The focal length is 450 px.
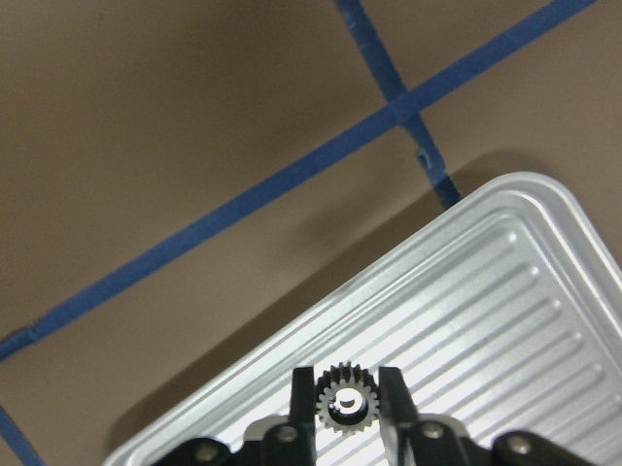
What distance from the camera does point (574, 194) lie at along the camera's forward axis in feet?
0.67

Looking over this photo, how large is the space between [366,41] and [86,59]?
0.12 metres

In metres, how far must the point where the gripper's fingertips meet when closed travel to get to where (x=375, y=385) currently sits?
0.01

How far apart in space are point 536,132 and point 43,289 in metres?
0.24

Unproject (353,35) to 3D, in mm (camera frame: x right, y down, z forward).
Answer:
(18, -87, 197)

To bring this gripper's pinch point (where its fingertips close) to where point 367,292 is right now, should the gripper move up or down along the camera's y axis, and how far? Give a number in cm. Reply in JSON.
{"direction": "up", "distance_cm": 3.0}

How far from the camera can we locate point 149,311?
0.22m

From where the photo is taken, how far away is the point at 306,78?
200 millimetres

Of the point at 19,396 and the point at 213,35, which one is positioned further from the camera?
the point at 19,396

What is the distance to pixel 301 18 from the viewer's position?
0.646 ft

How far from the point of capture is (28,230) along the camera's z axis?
8.33 inches

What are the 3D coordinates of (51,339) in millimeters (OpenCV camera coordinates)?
(-127, 51, 219)

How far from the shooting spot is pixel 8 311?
0.713ft

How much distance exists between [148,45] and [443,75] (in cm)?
13.1

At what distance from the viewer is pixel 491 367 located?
21.6 centimetres

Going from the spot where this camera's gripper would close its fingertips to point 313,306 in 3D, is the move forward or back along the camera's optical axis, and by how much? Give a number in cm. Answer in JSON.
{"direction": "forward", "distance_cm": 5.1}

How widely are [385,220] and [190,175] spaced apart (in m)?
0.09

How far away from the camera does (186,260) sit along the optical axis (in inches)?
8.37

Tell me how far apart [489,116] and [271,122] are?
97 millimetres

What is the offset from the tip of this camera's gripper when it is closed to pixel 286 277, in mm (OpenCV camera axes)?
(-24, -37, 52)

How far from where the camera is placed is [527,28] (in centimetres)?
19.6

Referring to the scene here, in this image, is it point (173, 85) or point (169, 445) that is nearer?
point (173, 85)

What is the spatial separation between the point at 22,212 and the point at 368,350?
0.17 metres

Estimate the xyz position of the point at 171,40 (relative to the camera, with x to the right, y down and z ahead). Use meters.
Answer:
(-0.062, -0.086, 0.199)

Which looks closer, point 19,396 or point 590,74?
point 590,74
